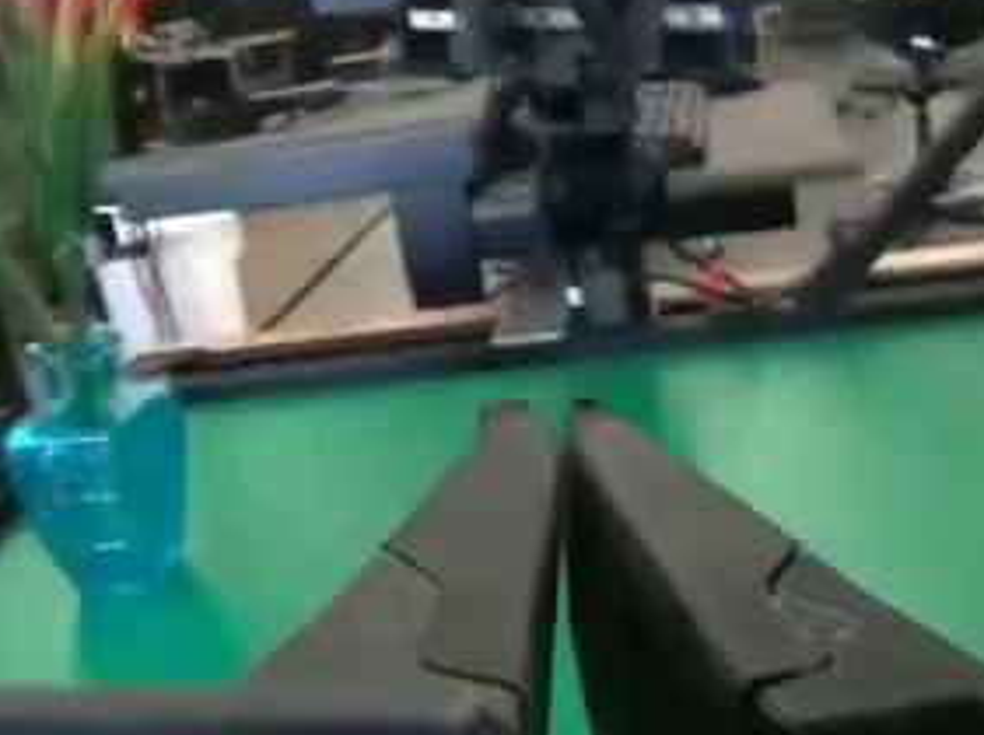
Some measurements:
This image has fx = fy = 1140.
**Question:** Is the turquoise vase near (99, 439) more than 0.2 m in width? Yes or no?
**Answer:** no

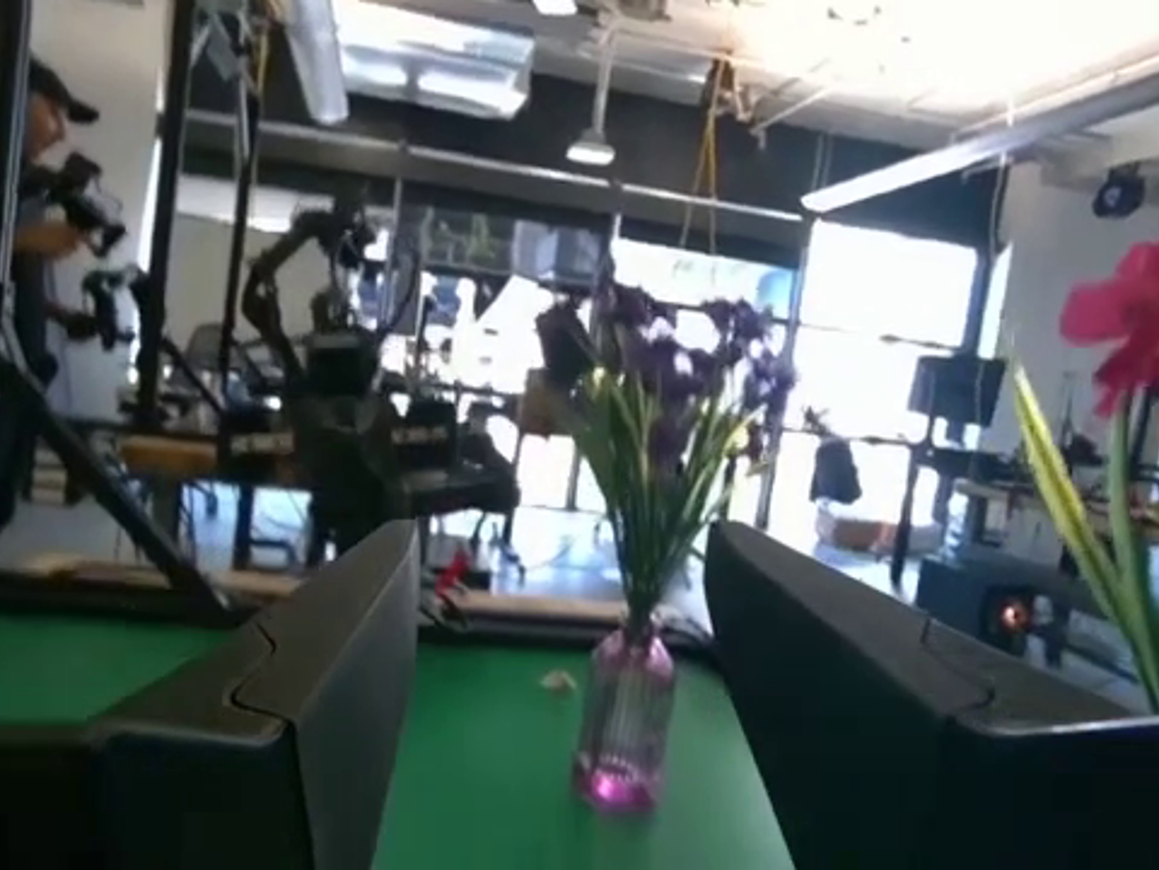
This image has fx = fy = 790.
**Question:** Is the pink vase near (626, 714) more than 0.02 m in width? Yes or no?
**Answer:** yes

